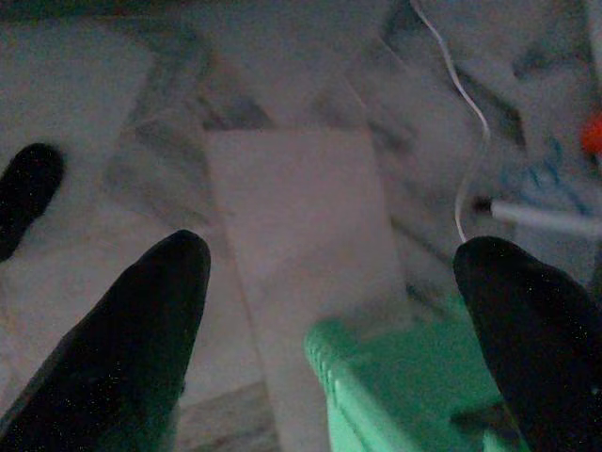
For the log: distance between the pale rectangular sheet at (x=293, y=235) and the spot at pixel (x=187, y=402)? Roughly 13.4 inches in a straight line.
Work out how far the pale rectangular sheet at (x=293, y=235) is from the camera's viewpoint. The depth is 27.0 inches.
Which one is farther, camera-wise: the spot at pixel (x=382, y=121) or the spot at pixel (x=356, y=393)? The spot at pixel (x=382, y=121) lies farther out.
